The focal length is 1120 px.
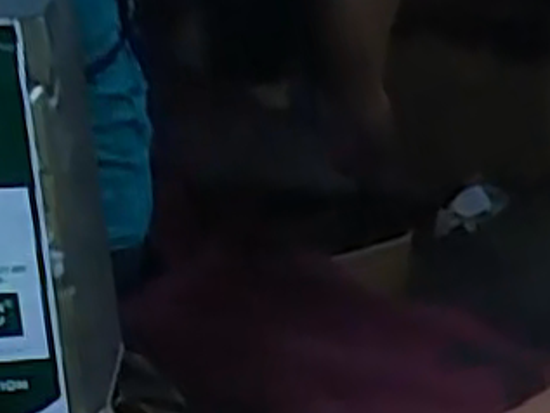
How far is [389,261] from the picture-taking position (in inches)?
67.02

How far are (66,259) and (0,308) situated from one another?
41 millimetres

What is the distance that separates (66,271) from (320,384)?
0.350m

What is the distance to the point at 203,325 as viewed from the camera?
937mm

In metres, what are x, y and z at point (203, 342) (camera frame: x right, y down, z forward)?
(-0.057, 0.110, 0.901)

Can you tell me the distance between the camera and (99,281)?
0.587 metres

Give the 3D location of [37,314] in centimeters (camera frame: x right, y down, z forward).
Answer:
(-11.9, 5.5, 56.2)

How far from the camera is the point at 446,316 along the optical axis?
3.541ft

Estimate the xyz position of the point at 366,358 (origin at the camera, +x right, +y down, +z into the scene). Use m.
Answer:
(0.077, 0.127, 0.934)

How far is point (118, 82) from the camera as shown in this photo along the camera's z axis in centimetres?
108.6

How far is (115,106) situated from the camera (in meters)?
1.079

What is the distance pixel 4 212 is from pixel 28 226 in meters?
0.013

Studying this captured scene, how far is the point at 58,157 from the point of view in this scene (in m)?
0.539

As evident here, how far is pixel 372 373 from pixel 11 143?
46.2 cm

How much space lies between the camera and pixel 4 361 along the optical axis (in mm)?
571

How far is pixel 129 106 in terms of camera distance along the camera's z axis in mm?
1106
